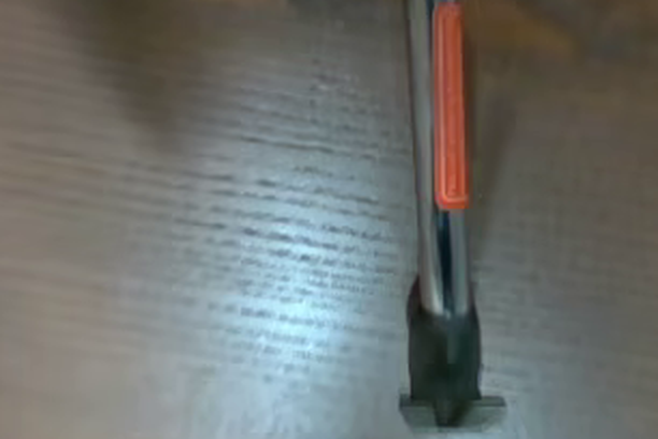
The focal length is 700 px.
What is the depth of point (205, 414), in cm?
18.3
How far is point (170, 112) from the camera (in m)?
0.149
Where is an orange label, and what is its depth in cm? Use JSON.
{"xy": [448, 29], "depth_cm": 13.0}
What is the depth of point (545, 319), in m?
0.173
